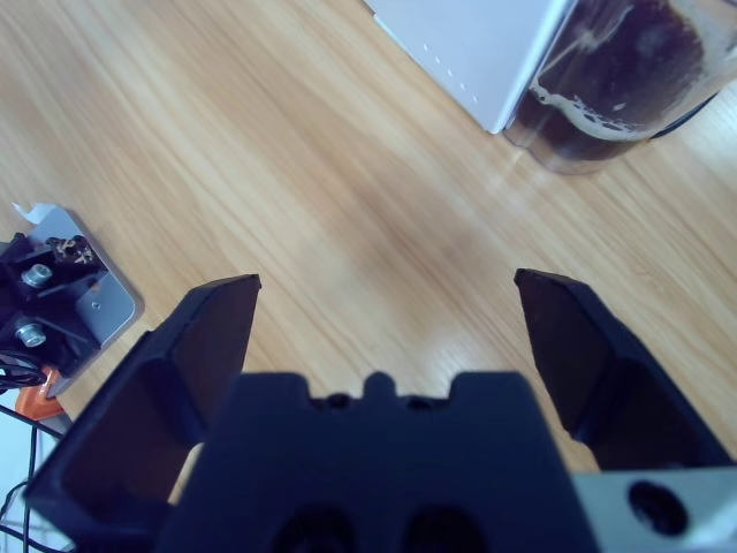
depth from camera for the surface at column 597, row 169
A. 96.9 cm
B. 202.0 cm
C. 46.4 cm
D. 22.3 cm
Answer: D. 22.3 cm
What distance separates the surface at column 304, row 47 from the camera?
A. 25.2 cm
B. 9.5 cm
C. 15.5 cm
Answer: A. 25.2 cm
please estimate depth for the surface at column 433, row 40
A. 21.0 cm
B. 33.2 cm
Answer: A. 21.0 cm
